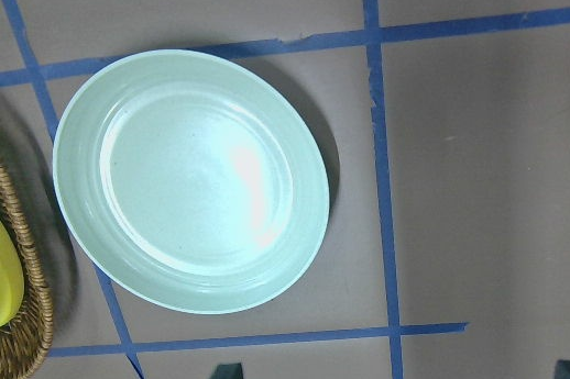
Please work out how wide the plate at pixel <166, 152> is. 0.195 metres
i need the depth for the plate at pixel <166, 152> Roughly 0.371 metres.
